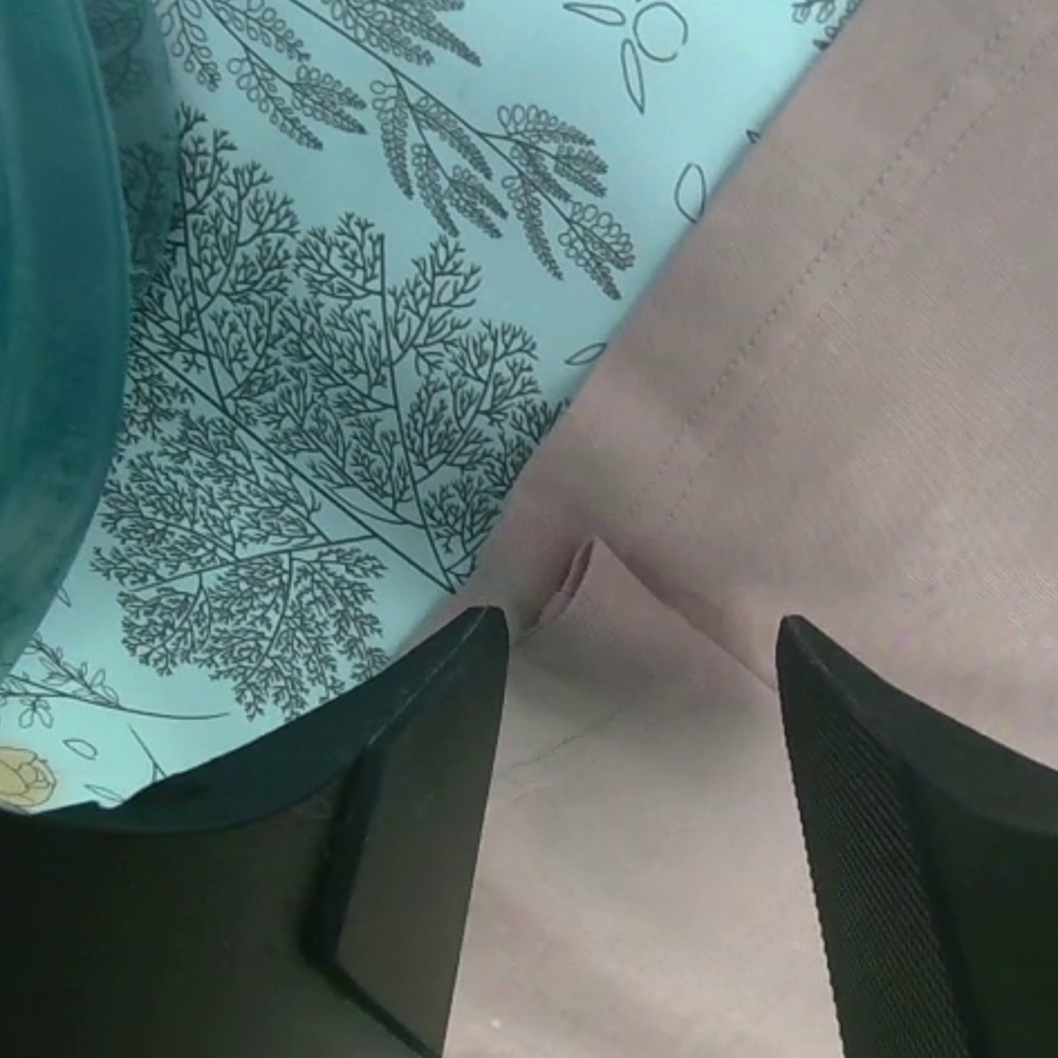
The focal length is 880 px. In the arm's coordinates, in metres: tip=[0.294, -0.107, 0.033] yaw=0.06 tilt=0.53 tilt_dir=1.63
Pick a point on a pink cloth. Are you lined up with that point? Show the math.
Pink cloth: at (996, 384)
Going straight down, the gripper lands at: (634, 587)
Offset right in the picture ≈ 0.062 m
Offset up in the picture ≈ 0.039 m
Picture right, in the arm's axes = (cos(yaw), sin(yaw)) = (cos(0.06), sin(0.06)) = (0.998, 0.060)
Picture up, in the arm's axes = (-sin(yaw), cos(yaw)) = (-0.060, 0.998)
Move = offset right × picture right + offset up × picture up = 0.062 × (0.998, 0.060) + 0.039 × (-0.060, 0.998) = (0.060, 0.043) m
New position = tip + move = (0.294, -0.107) + (0.060, 0.043) = (0.354, -0.064) m
Distance to move = √(0.060² + 0.043²) = 0.074 m
Lined up (within 0.02 m)? 0.074 ≥ 0.02, so no
